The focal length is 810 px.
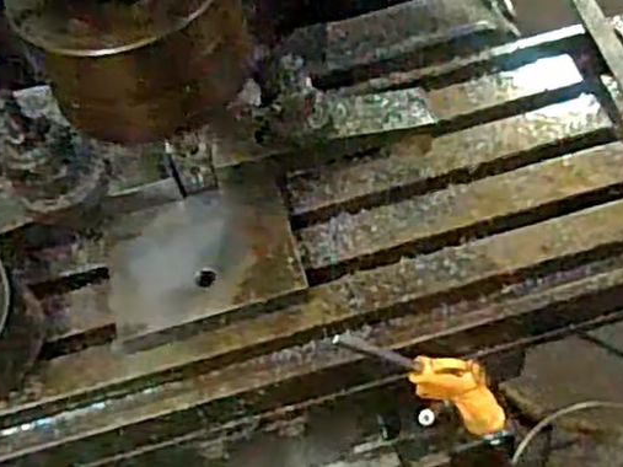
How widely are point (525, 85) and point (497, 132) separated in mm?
60

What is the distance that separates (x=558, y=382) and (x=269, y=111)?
0.885 metres

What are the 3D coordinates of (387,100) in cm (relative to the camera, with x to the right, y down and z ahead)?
(5.6, -9.8, 59.3)

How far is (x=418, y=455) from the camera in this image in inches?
26.43

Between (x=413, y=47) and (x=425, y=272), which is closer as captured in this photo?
(x=425, y=272)

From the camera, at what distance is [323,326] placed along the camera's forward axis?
0.540 metres

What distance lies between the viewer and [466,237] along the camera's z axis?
56.2cm

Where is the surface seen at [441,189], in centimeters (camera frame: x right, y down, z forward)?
(9.5, -3.2, 58.7)

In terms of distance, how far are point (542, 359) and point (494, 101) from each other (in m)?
0.767

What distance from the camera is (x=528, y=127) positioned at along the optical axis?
2.003 feet

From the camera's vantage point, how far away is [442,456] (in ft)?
2.260

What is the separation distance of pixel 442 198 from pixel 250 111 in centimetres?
15.2

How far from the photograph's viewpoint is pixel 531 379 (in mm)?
1295

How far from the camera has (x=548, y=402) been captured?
4.201 feet

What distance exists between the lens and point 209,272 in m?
0.550

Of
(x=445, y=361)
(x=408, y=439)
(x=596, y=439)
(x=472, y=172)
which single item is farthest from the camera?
(x=596, y=439)

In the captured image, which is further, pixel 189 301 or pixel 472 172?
pixel 472 172

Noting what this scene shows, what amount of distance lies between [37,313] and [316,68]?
0.935ft

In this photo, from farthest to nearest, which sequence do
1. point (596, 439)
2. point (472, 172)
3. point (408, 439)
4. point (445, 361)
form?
point (596, 439) > point (408, 439) > point (472, 172) > point (445, 361)

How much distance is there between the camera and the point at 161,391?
53.5 centimetres

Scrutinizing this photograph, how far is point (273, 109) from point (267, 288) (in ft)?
0.425

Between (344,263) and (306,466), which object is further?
(306,466)

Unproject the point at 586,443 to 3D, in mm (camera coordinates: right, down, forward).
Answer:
(414, 315, 1198)
